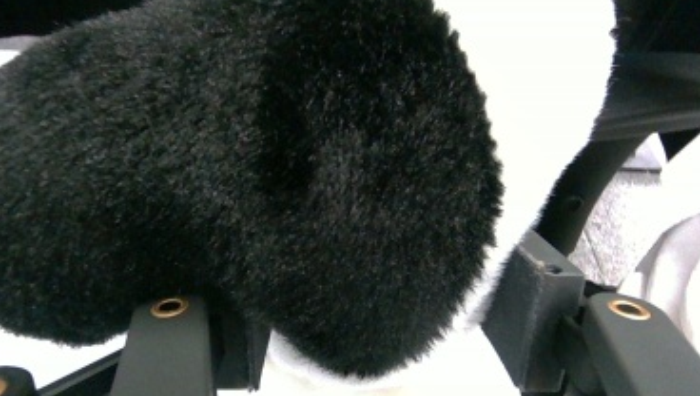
What depth does the camera see the toy at (217, 168) at (mm)? -> 66
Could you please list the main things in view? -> Furry black and white item, gripper parts
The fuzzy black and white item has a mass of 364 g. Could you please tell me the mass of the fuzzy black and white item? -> Its mass is 364 g.
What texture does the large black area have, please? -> Soft and furry
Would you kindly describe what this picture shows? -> A close-up of a fuzzy black and white item, possibly a plush toy, with dark gripper parts near the bottom of the view.
